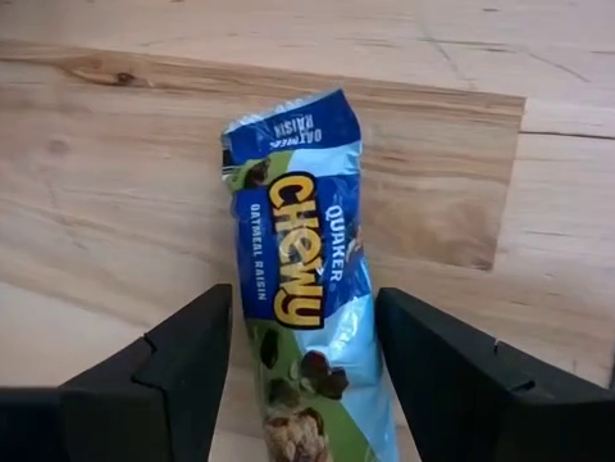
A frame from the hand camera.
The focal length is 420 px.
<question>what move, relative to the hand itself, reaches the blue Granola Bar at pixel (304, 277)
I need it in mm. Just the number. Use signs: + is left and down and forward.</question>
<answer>[+4, -14, -11]</answer>
